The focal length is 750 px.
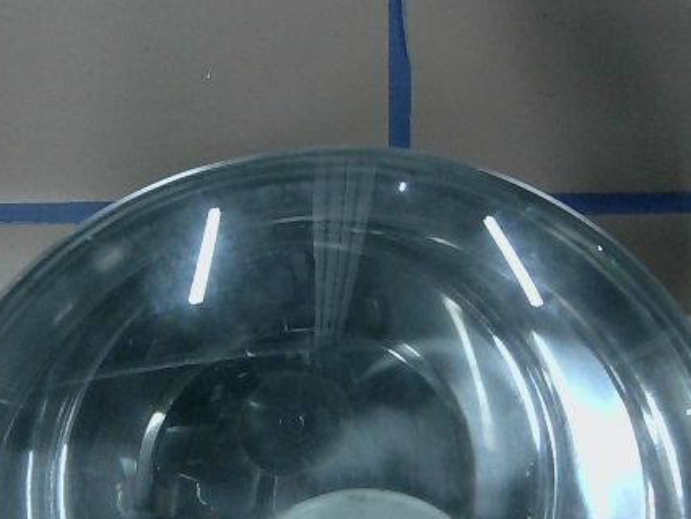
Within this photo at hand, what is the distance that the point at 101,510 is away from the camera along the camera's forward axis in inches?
10.80

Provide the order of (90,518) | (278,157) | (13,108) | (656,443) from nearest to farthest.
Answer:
(278,157) < (656,443) < (90,518) < (13,108)

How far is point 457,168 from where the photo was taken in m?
0.210

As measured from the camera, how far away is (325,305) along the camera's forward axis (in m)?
0.284

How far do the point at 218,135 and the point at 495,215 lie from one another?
0.504 ft

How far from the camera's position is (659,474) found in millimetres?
234

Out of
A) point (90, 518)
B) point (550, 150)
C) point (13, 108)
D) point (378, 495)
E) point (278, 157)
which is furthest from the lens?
point (550, 150)

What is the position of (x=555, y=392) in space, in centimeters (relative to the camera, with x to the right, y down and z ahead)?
(7.2, 4.6, 26.3)

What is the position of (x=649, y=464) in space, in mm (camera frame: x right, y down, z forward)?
(93, 63, 236)

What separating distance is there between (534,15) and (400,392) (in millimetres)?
181

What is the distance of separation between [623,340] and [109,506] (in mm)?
191

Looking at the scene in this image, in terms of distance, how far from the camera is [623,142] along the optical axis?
35.3 centimetres

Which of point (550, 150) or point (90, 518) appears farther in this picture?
point (550, 150)

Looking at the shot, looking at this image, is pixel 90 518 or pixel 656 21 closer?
pixel 90 518

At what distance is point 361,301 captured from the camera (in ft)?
0.933

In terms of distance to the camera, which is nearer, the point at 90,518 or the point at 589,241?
the point at 589,241

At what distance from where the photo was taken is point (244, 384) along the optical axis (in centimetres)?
29.3

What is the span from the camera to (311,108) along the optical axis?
33.4cm

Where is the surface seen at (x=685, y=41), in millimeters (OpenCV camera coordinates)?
(155, -100, 356)

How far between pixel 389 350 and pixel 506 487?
0.068 meters

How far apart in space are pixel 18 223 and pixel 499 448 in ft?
0.724

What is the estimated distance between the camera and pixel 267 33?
13.00 inches

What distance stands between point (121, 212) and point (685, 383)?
0.165 m
